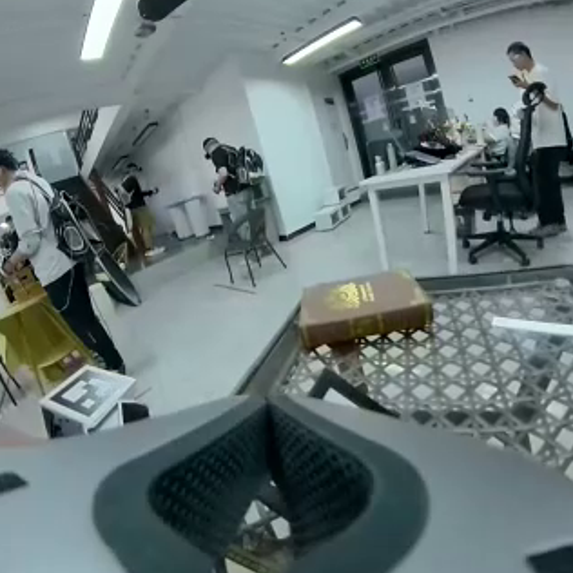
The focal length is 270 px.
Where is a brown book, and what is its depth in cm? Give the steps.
Pixel: (365, 310)
Opposite edges: (299, 322), (428, 298)
Apparent size = sqrt((428 - 299)^2 + (322 - 298)^2) = 131 px
Real size: about 21.8 cm
Depth = focal length * real size / apparent size = 270 * 21.8 / 131 = 44.9 cm
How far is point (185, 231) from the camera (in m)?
5.177
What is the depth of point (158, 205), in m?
5.544
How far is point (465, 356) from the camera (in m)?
0.335
